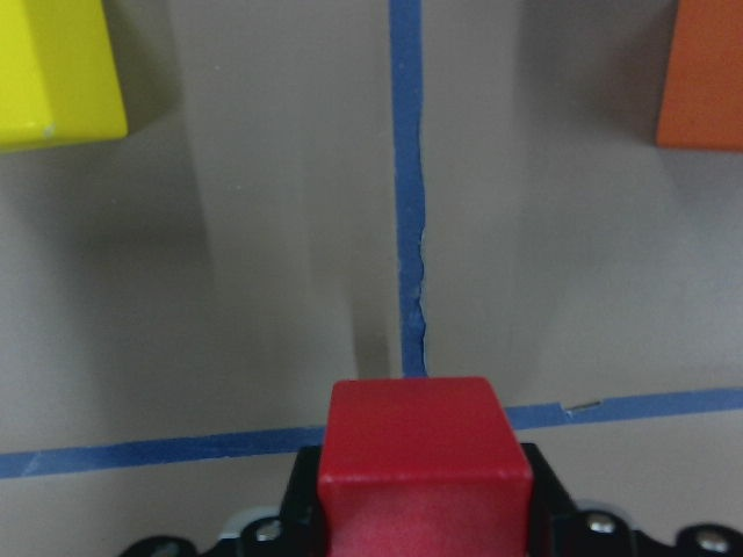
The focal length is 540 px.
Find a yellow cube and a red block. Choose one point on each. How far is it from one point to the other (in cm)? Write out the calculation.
Yellow cube: pixel (60, 93), depth ≈ 13.9 cm
Red block: pixel (426, 472), depth ≈ 12.4 cm
Gap across the image ≈ 13.0 cm
Depth gap = 13.9 - 12.4 = 1.5 cm
Distance = sqrt(gap across the image^2 + depth gap^2) = sqrt(13.0^2 + 1.5^2) = 13.1 cm
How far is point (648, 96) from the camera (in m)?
0.185
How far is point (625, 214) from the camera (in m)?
0.195
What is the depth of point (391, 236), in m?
0.191
